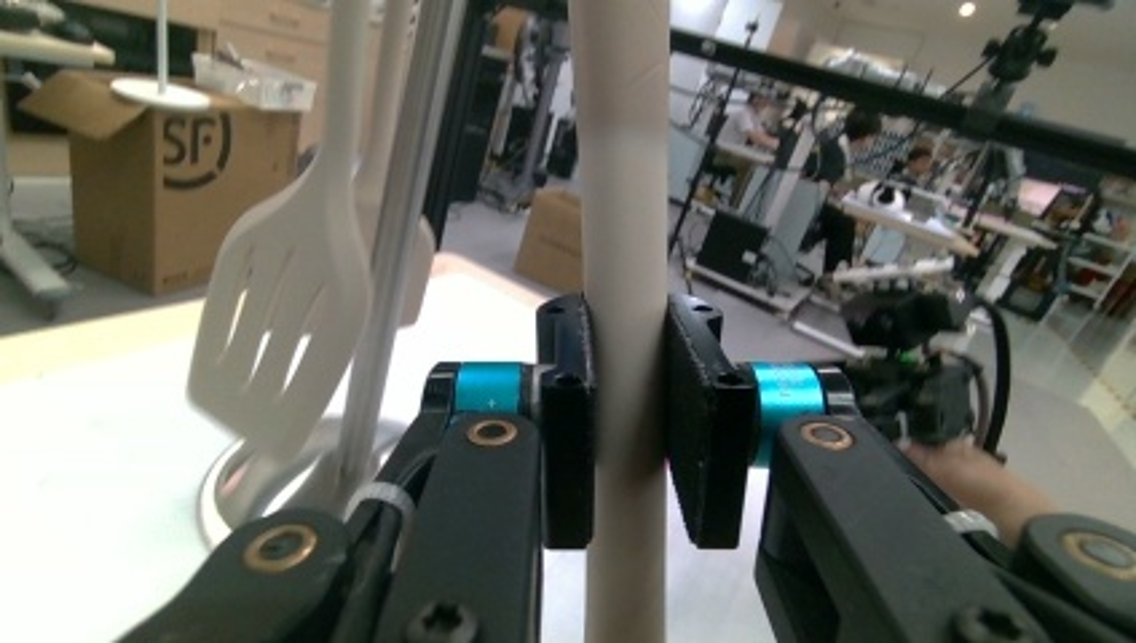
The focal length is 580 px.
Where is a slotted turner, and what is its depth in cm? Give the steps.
Location: (290, 285)
Opposite edges: (243, 434), (364, 73)
Apparent size = √((364 - 243)² + (434 - 73)²) = 381 px
Physical size ≈ 14.5 cm
Depth = focal length · physical size / apparent size = 580 · 14.5 / 381 = 22.1 cm
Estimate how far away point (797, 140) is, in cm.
327.7
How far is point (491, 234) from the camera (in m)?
2.951
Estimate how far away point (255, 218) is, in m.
0.226
